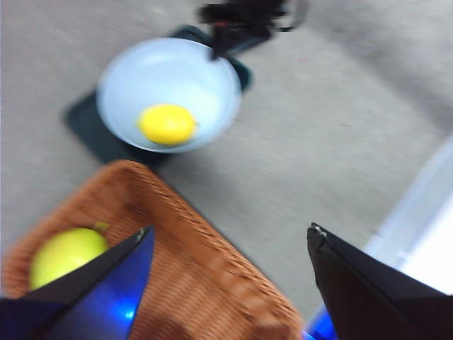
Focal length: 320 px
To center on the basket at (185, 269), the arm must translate left.
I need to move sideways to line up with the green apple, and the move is 176 millimeters to the left.
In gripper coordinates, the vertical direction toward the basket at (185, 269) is down.
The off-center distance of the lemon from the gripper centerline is 87 millimeters to the left.
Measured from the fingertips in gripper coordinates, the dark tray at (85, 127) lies 224 millimeters to the left, 40 millimeters down and 380 millimeters forward.
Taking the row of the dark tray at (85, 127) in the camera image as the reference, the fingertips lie below it.
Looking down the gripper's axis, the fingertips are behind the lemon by 319 millimeters.
